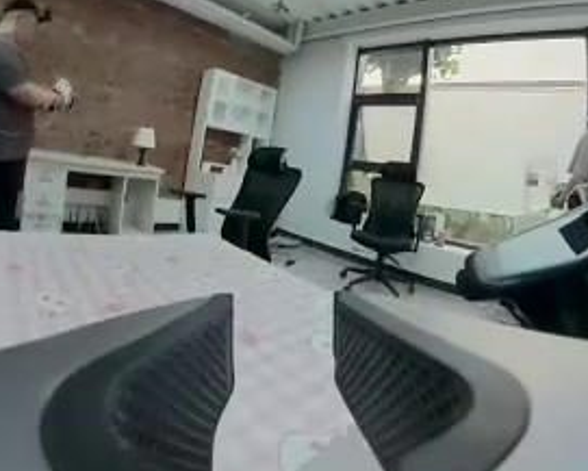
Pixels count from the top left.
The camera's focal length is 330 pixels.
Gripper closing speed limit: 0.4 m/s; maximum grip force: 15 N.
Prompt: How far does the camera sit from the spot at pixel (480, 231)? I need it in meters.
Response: It's about 3.20 m away.

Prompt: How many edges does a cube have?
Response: A cube has 12 edges.

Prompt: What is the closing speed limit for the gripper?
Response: The gripper's closing speed limit is 0.4 m/s.

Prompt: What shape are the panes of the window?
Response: Rectangular

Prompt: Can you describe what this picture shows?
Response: A gripper's two dark jaws reach over a table with a pale pink patterned cover, in a room with black office chairs, white furniture, a brick wall and a large window.

